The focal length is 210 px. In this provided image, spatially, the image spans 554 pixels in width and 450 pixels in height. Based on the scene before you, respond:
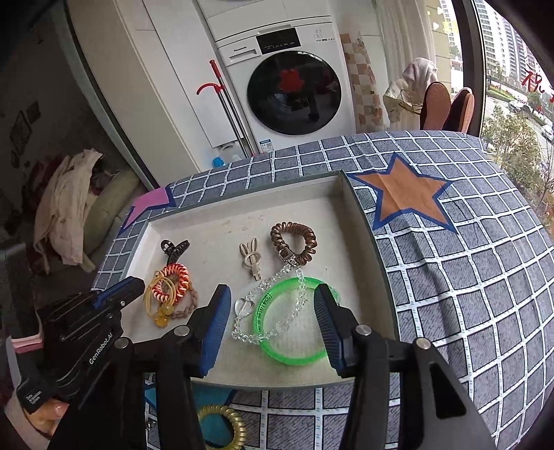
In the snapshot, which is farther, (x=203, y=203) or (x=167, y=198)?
(x=167, y=198)

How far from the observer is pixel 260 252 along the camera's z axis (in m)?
0.228

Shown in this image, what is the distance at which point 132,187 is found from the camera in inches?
36.28

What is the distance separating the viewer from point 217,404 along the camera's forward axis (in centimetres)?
13.7

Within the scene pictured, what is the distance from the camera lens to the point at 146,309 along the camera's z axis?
20.5cm

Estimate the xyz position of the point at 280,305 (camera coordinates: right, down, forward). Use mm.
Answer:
(9, 61, 181)

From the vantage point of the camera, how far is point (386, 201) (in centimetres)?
22.0

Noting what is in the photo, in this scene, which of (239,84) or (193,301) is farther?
(239,84)

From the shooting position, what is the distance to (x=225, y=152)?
1202mm

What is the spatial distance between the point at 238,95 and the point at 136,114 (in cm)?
52.2

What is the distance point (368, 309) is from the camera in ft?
0.508

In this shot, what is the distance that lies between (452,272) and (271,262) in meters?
0.185

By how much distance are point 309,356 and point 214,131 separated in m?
1.249

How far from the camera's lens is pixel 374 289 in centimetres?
15.5

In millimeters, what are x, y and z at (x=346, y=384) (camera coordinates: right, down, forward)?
(57, 112, 125)

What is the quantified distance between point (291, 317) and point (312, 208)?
0.433 ft

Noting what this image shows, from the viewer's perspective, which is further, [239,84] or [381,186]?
[239,84]

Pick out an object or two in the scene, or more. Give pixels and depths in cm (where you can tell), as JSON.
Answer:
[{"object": "tray", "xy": [367, 249], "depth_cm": 17.4}, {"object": "green bangle", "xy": [294, 353]}]
